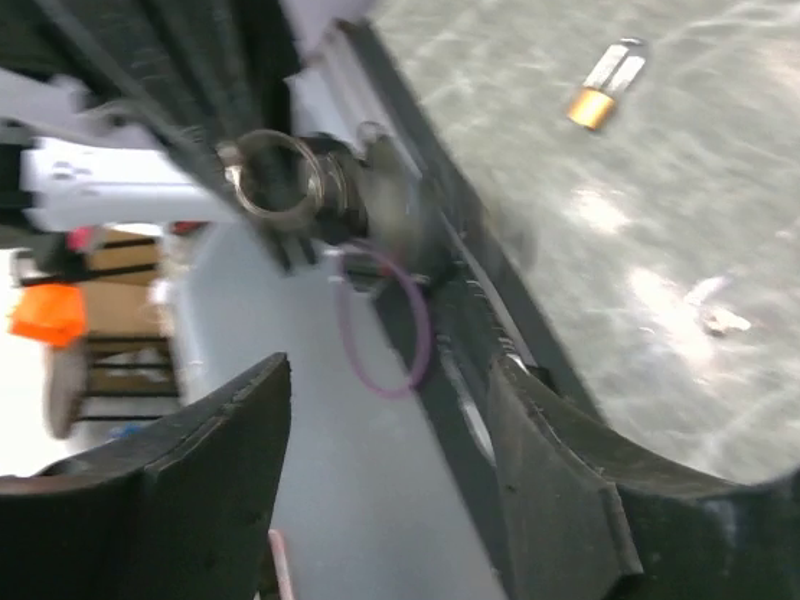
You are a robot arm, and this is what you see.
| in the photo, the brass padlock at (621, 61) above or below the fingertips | above |
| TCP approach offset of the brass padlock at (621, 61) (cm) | 34 |
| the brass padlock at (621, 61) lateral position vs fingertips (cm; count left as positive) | -17 |
